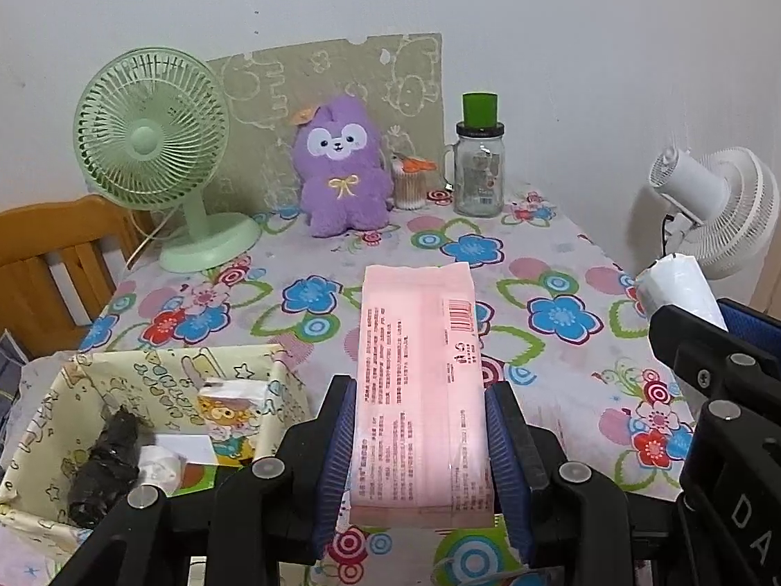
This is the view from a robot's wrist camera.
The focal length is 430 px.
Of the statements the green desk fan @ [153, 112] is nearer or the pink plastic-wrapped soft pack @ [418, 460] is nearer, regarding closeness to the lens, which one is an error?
The green desk fan is nearer
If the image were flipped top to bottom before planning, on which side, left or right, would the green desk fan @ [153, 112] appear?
Left
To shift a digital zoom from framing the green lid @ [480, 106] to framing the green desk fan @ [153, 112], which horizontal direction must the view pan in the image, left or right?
Left
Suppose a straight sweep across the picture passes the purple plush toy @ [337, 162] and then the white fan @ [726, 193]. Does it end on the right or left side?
Right
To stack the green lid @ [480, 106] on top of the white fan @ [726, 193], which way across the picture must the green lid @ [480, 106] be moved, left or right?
Right
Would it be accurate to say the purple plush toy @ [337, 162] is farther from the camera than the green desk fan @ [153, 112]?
Yes
